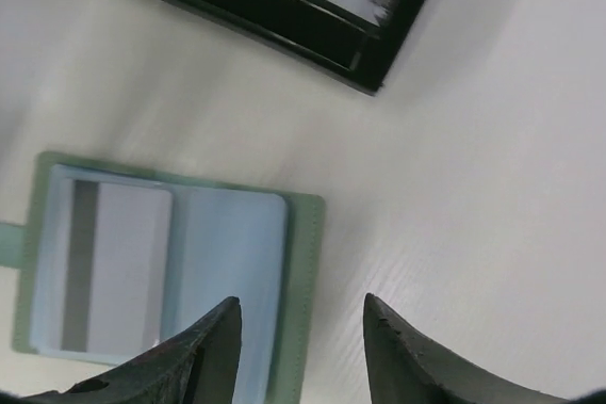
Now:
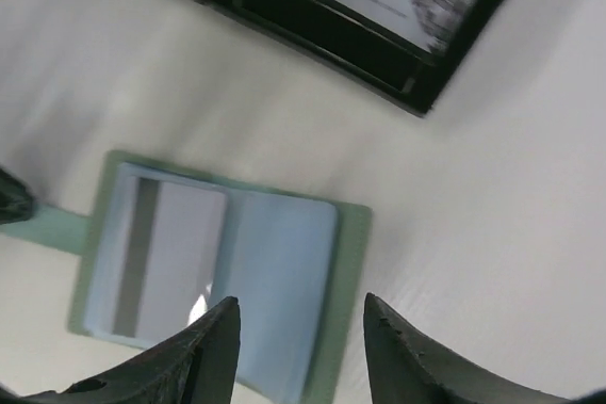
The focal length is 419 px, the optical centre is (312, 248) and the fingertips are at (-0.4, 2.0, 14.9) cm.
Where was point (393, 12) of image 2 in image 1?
out of view
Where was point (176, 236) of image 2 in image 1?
[120, 240]
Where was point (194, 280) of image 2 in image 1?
[145, 286]
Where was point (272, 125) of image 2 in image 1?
[214, 113]
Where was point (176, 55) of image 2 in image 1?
[104, 43]
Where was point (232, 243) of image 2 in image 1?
[181, 244]
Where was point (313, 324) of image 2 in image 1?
[272, 326]
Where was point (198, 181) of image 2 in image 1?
[140, 180]
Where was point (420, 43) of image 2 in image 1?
[366, 15]
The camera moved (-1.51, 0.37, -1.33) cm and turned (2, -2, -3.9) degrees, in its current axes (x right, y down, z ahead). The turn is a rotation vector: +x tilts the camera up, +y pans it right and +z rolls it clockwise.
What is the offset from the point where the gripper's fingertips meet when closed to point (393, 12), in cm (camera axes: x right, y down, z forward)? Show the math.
In image 1: out of view, so can't triangulate
Depth ~ 21.7 cm
Right of the camera ~ 4.2 cm
Down from the camera ~ -12.4 cm
From the fingertips = (right, down, depth) - fingertips = (4.2, -12.4, 21.7) - (-0.4, 2.0, 14.9) = (4.6, -14.4, 6.8) cm
Would closing now pinch that exact spot? no
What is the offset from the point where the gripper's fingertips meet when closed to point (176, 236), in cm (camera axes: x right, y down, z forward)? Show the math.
In image 1: (120, 240)
Lens distortion: small
Corrected for the turn = (120, 240) rotated by (-2, 2, 3.9) degrees = (138, 242)
Parallax in x = 138 - 176 = -38 px
Pixels from centre = 138 - 312 = -174 px
Depth = (focal length * move right - pixels from centre * move ahead) / parallax = (419 * (-1.51) - (-174) * (-1.33)) / (-38) = (-632.69 - 231.42) / (-38) = -864.11 / (-38) = 22.7 cm
Right of the camera = (x - centre x) * depth / focal length = (176 - 312) * 22.7 / 419 = -7.4 cm
Down from the camera = (y - centre y) * depth / focal length = (236 - 248) * 22.7 / 419 = -0.7 cm
From the fingertips = (right, down, depth) - fingertips = (-7.4, -0.7, 22.7) - (-0.4, 2.0, 14.9) = (-7.0, -2.7, 7.8) cm
Would closing now pinch that exact spot? no
